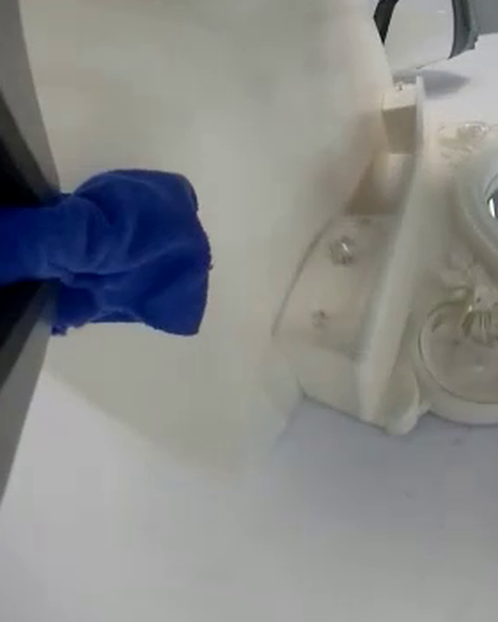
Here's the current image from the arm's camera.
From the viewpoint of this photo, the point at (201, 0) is 115 millimetres away.
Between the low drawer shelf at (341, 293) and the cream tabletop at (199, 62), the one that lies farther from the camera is the low drawer shelf.
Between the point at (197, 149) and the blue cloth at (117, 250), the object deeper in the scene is the point at (197, 149).
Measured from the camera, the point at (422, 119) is 362 millimetres away.
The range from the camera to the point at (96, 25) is 76 millimetres.
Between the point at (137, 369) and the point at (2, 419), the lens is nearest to the point at (2, 419).
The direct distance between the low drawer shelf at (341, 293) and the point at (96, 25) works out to 253 millimetres.
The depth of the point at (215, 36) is 135 millimetres.
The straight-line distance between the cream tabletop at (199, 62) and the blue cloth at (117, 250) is 157 millimetres.
